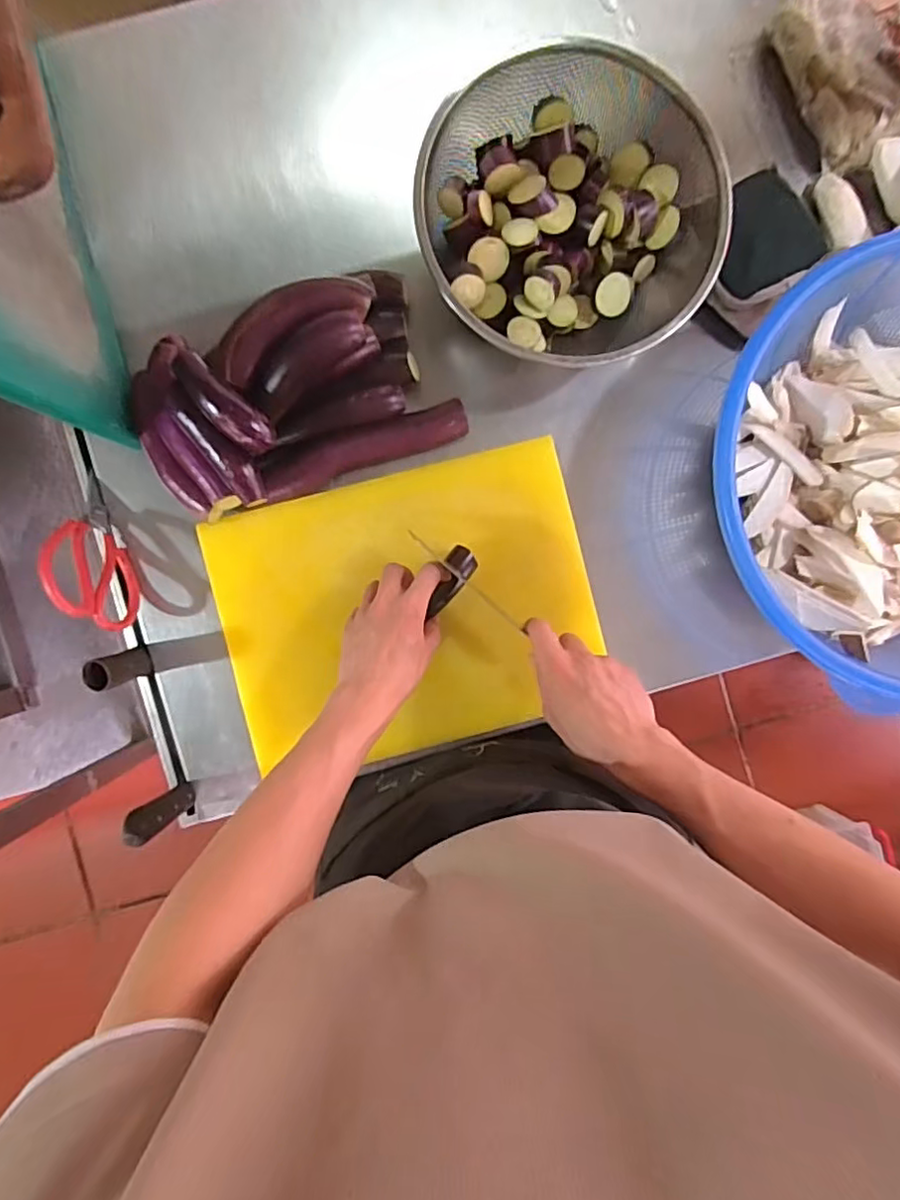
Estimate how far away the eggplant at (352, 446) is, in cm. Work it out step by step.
Endpoints: (263, 485), (466, 417)
Actual size: about 23.0 cm
Apparent size = sqrt((466 - 263)^2 + (485 - 417)^2) = 214 px
Focal length: about 610 px
Distance from the camera = focal length * actual size / apparent size = 610 * 23.0 / 214 = 65.6 cm
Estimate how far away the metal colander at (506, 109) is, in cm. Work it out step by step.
Endpoints: (572, 39), (572, 370)
Actual size: about 34.7 cm
Apparent size = 370 - 39 = 331 px
Distance from the camera = focal length * actual size / apparent size = 610 * 34.7 / 331 = 63.9 cm
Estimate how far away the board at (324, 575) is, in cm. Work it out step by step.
Endpoints: (226, 651), (585, 561)
Actual size: about 40.5 cm
Apparent size = sqrt((585 - 226)^2 + (651 - 561)^2) = 370 px
Distance from the camera = focal length * actual size / apparent size = 610 * 40.5 / 370 = 66.8 cm
